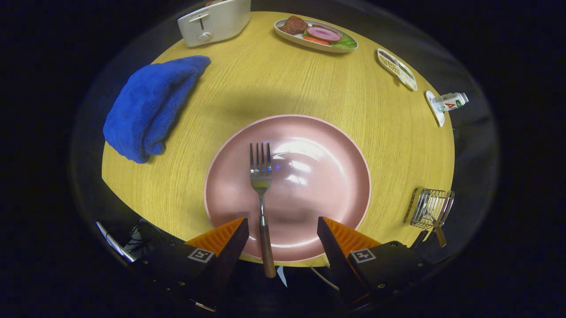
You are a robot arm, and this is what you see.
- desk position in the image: <274, 84>
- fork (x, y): <261, 194>
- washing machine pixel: Not in view
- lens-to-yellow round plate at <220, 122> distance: Not in frame
